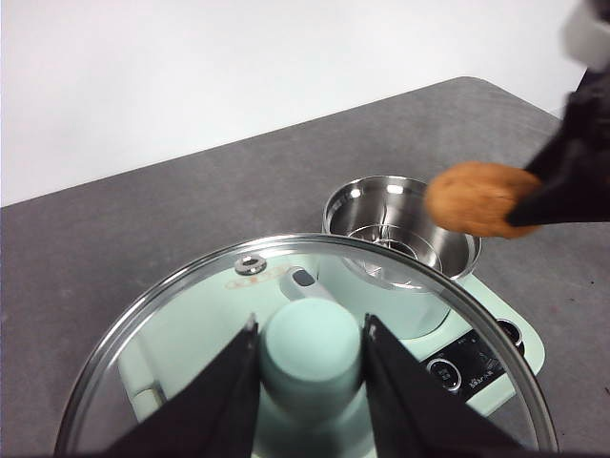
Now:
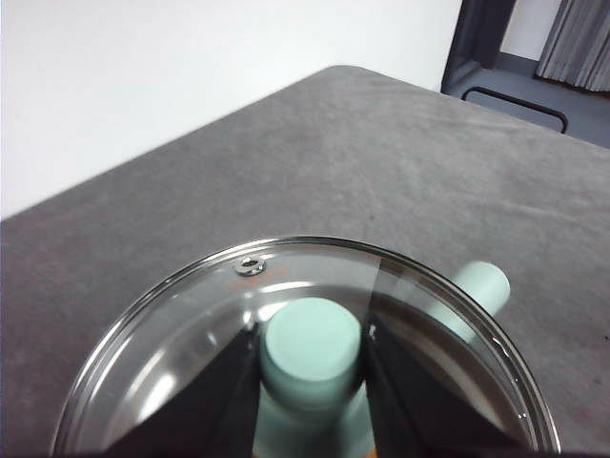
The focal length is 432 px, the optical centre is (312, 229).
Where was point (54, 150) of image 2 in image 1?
[276, 104]
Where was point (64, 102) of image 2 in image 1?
[289, 78]
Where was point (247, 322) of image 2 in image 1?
moved
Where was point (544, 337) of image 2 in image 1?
[548, 270]
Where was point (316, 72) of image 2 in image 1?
[449, 80]
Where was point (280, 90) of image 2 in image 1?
[417, 89]
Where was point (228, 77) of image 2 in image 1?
[383, 75]
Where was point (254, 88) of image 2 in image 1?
[399, 85]
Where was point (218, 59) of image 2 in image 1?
[380, 62]
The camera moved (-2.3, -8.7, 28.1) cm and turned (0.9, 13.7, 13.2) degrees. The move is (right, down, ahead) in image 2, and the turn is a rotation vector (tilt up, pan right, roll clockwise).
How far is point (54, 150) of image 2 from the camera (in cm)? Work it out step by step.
Same point in image 1: (276, 104)
Lens distortion: small
Without the rotation = (276, 104) rotated by (-0.9, -13.7, -13.2) degrees = (140, 129)
Parallax in x = 140 - 54 = 86 px
Pixels from centre = 140 - 312 = -172 px
Depth = (focal length * move right - pixels from centre * move ahead) / parallax = (432 * (-2.3) - (-172) * 28.1) / 86 = (-993.6 - (-4833.2)) / 86 = 3839.6 / 86 = 44.6 cm
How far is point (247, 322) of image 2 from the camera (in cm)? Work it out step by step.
Same point in image 1: it moved, so can't triangulate
Depth ~ 16.5 cm
